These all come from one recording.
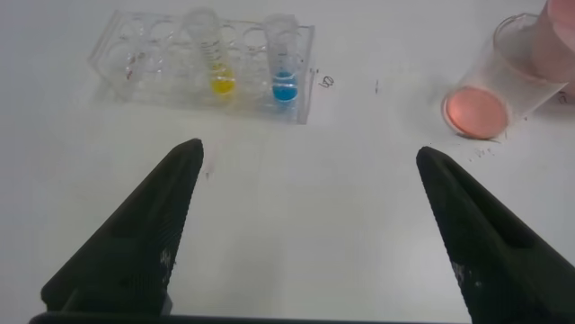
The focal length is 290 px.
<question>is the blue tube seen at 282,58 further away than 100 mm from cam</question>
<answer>yes</answer>
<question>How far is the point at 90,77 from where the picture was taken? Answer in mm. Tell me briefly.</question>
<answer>Roughly 396 mm from the viewpoint.</answer>
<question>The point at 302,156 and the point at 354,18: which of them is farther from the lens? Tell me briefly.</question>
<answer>The farther one is the point at 354,18.</answer>
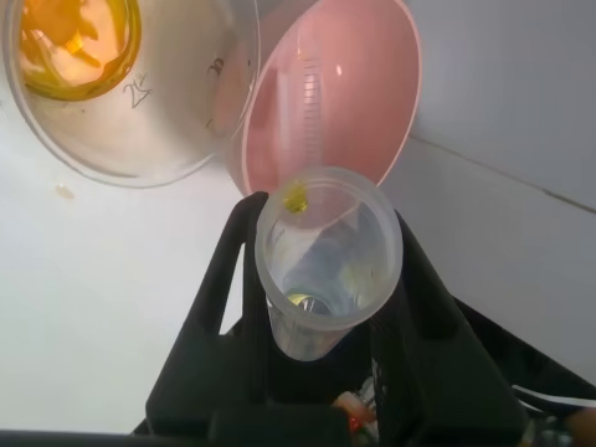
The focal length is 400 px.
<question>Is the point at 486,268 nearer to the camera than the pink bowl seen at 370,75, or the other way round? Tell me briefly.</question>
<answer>It's the pink bowl seen at 370,75.</answer>
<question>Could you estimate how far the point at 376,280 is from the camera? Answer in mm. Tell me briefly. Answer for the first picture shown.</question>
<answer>About 280 mm.</answer>
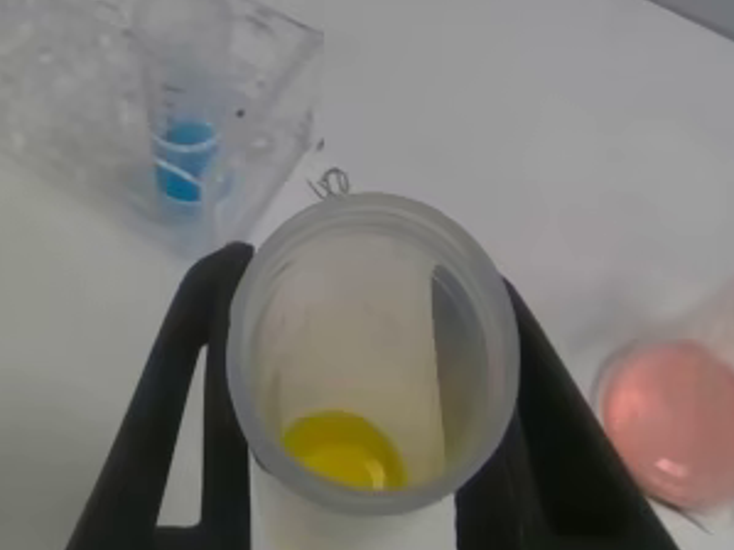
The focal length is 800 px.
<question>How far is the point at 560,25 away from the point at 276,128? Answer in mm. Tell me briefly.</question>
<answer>Roughly 165 mm.</answer>
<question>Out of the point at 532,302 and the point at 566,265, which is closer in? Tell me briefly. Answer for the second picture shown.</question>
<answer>The point at 566,265, I think.</answer>
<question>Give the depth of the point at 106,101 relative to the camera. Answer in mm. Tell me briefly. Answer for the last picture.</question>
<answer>Maybe 356 mm.</answer>
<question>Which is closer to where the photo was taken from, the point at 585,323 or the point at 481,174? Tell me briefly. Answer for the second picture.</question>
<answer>Closer: the point at 481,174</answer>
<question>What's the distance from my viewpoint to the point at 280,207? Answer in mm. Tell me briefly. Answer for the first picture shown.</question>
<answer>Estimated at 312 mm.</answer>
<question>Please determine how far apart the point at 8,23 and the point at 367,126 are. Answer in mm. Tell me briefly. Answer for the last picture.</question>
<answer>Around 173 mm, point to point.</answer>
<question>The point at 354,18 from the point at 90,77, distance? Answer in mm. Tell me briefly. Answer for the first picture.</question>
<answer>It comes to 378 mm.</answer>
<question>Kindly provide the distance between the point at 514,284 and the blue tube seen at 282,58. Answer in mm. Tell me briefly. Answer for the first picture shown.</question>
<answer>Roughly 243 mm in a straight line.</answer>
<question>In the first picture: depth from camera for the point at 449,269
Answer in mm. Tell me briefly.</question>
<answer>About 281 mm from the camera.</answer>
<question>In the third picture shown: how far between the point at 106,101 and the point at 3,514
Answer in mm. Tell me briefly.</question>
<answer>Close to 185 mm.</answer>
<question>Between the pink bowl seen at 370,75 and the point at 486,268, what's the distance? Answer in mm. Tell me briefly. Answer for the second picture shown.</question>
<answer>389 mm</answer>
